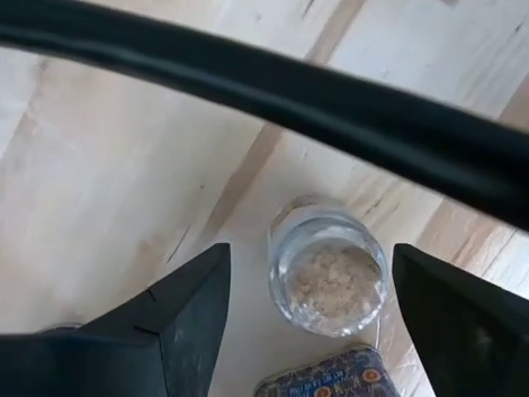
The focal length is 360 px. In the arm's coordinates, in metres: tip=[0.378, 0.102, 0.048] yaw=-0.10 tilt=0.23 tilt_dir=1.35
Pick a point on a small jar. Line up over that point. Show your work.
Small jar: at (329, 278)
Where the gripper would land: (315, 258)
Offset right in the image ≈ 0.004 m
Offset up in the image ≈ -0.006 m
Image right, in the arm's axes = (cos(yaw), sin(yaw)) = (cos(-0.10), sin(-0.10)) = (0.995, -0.100)
Image up, in the arm's axes = (-sin(yaw), cos(yaw)) = (0.100, 0.995)
Move = offset right × image right + offset up × image up = 0.004 × (0.995, -0.100) + (-0.006) × (0.100, 0.995) = (0.003, -0.006) m
Target = tip + move = (0.378, 0.102) + (0.003, -0.006) = (0.381, 0.096) m
Length of the move = √(0.003² + (-0.006)²) = 0.007 m
Lined up already (within 0.02 m)? 0.007 < 0.02, so yes
